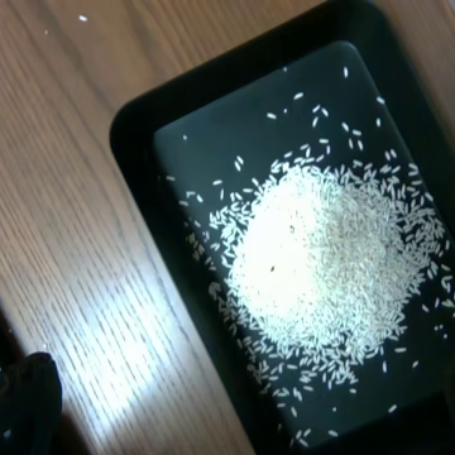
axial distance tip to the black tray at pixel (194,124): 21.9cm
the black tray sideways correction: 3.9cm to the left
